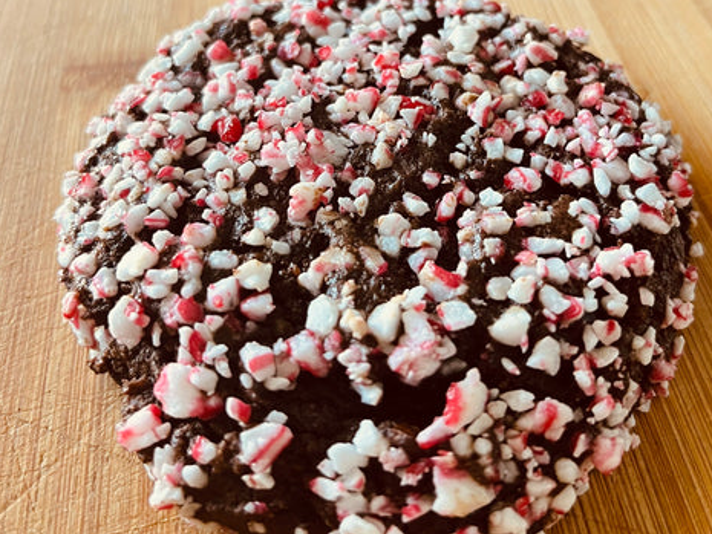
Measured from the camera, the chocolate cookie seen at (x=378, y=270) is 244 millimeters away.
